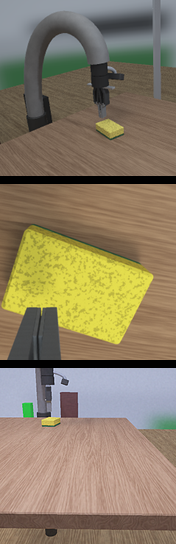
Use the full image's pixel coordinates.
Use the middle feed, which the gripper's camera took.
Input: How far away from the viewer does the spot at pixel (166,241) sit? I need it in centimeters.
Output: about 19.3cm
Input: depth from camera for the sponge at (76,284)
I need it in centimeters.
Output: about 16.3cm
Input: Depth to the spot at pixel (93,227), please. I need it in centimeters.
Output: about 18.3cm
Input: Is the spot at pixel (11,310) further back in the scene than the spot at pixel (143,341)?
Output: nope
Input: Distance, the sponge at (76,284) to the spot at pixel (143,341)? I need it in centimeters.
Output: about 10.0cm
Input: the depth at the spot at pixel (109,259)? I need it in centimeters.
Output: about 16.1cm
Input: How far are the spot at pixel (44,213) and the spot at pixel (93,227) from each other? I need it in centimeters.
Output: about 3.9cm
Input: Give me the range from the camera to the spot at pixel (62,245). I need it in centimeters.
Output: about 15.3cm
